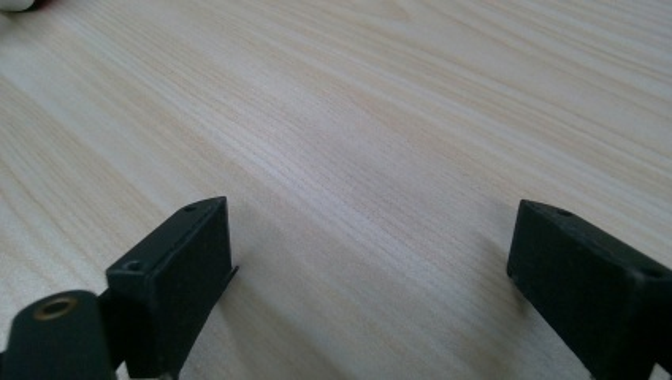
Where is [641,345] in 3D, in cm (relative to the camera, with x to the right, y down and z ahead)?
(5.1, 2.6, 5.8)

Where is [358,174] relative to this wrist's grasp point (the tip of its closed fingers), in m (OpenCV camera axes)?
(-0.001, -0.012, 0.006)

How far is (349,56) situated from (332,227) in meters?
0.08

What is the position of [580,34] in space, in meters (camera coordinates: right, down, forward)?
(0.109, -0.069, 0.152)

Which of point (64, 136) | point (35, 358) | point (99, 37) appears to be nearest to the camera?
point (35, 358)

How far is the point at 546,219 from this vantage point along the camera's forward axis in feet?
0.25

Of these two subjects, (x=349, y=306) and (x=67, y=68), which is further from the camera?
(x=67, y=68)

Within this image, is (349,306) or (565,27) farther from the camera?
(565,27)

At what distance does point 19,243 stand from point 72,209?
17mm

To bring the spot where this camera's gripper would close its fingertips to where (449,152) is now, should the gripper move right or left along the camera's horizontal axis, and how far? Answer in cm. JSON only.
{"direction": "right", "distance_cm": 3.2}

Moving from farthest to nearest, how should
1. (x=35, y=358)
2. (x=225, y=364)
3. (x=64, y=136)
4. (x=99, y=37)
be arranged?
1. (x=99, y=37)
2. (x=64, y=136)
3. (x=225, y=364)
4. (x=35, y=358)

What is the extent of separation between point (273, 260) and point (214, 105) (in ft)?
0.22

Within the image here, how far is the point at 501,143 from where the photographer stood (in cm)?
12.4

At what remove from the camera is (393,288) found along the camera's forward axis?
0.330ft

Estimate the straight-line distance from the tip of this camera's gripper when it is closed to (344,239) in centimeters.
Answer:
1.2

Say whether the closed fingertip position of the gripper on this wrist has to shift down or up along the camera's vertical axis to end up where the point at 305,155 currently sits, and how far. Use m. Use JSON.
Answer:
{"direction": "up", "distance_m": 0.019}

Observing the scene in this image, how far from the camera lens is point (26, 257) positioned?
4.12 inches

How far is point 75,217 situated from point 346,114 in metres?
0.10

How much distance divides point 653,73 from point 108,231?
8.39 inches

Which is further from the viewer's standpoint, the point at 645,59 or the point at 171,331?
the point at 645,59

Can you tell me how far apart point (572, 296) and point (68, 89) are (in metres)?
0.18

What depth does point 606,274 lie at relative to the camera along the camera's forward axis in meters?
0.06

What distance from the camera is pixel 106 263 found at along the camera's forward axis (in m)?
0.10

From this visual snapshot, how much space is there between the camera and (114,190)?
0.12 metres

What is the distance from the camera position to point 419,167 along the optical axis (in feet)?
0.39

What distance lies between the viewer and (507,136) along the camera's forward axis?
0.13 m

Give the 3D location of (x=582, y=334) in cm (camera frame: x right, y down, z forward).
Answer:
(4.7, 2.8, 6.6)
